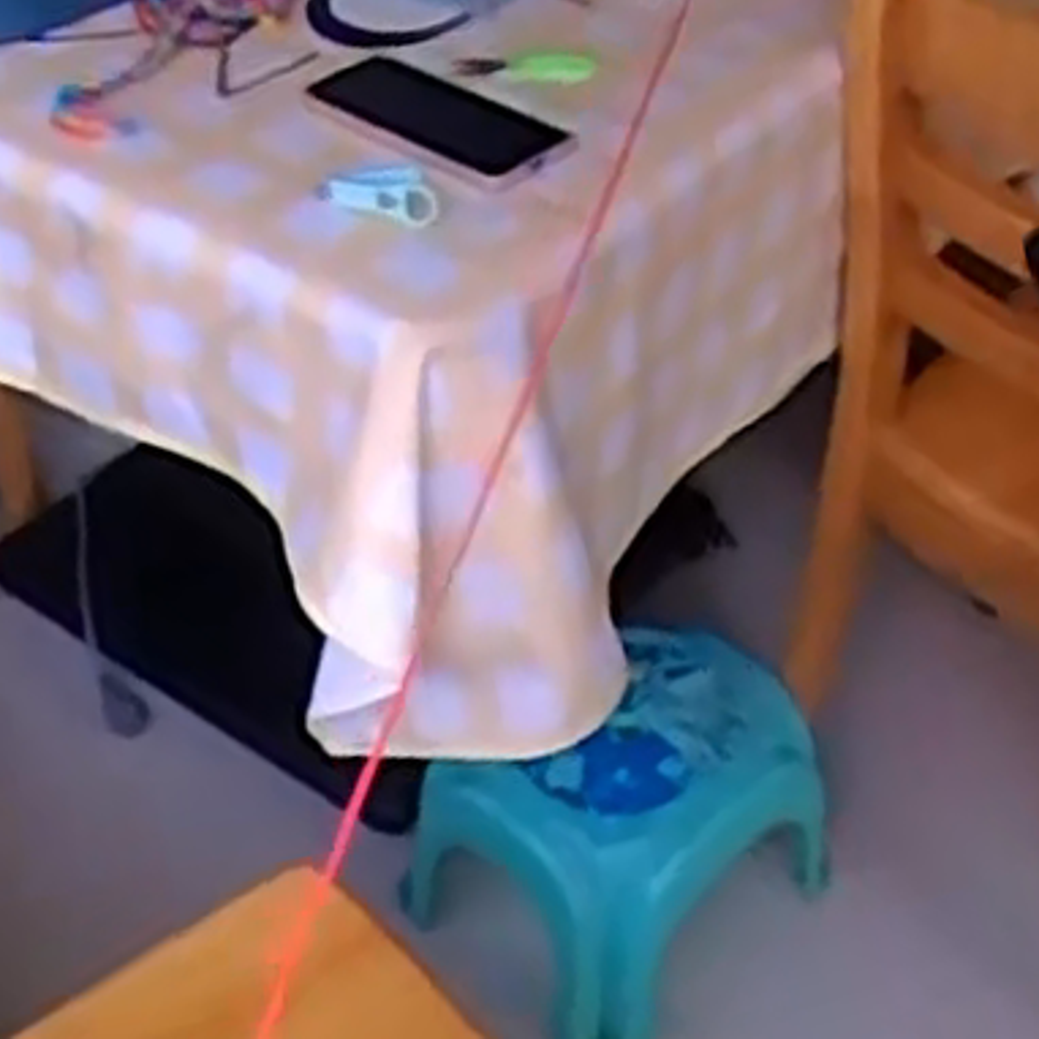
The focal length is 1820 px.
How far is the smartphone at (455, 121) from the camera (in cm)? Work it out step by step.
Edges: (324, 76), (541, 165)
Actual span parallel to the image plane ≈ 14.9 cm
Span in pixels = √((541 - 324)² + (165 - 76)²) = 235 px
Depth = focal length · actual span / span in pixels = 1820 · 14.9 / 235 = 115.4 cm
